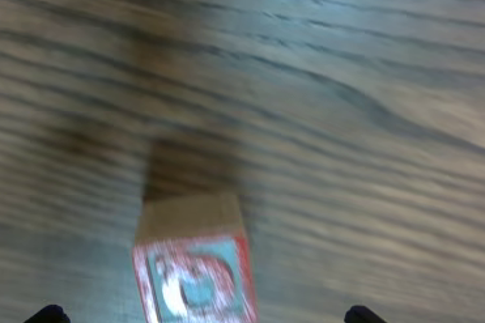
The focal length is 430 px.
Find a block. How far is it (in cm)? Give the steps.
Location: (190, 243)
Edge pixels: (136, 275), (249, 258)
Apparent size = sqrt((249 - 136)^2 + (275 - 258)^2) = 114 px
True size ≈ 2.8 cm
Depth = focal length * true size / apparent size = 430 * 2.8 / 114 = 10.6 cm
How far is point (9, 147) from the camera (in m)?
0.13
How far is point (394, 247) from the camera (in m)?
0.14
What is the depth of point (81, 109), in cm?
12.4
